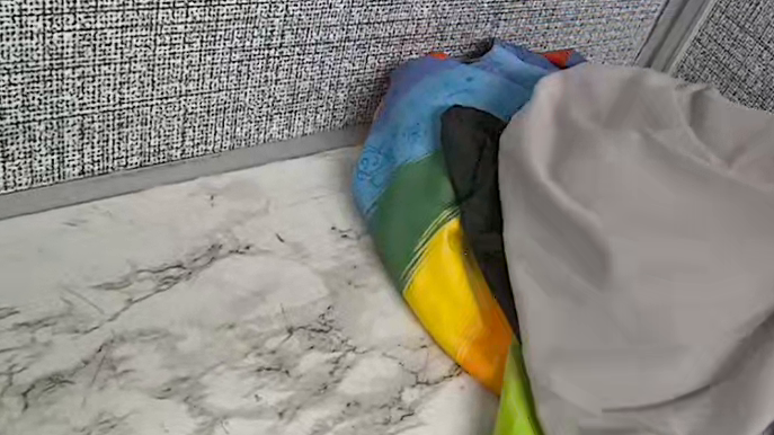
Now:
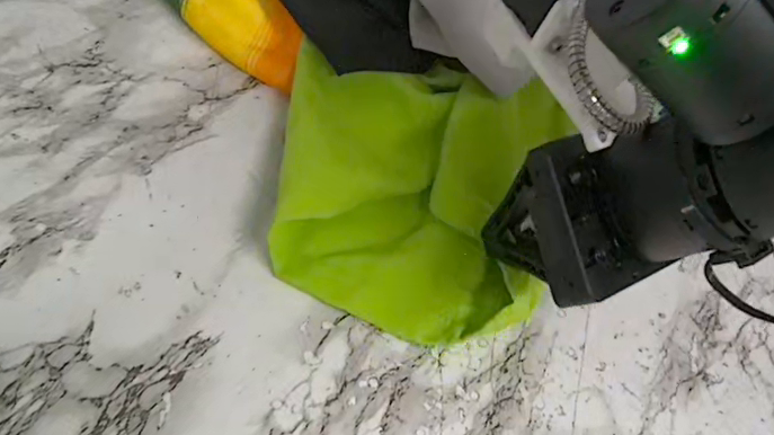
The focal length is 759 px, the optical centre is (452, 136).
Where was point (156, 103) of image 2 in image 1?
[375, 380]
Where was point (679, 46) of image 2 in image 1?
moved
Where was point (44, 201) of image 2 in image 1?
out of view
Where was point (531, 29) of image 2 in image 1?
moved
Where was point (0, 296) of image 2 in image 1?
out of view
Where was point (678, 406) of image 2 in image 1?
out of view
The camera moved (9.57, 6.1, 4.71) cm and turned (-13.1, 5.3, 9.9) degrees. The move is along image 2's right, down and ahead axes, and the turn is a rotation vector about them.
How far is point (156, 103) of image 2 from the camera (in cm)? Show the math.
Same point in image 1: (375, 380)
Lens distortion: small, but non-square pixels can throw off triangulation
Depth by eye ~ 44.1 cm
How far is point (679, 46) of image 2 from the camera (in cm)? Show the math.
Same point in image 1: it moved, so can't triangulate
Depth by eye ~ 22.7 cm
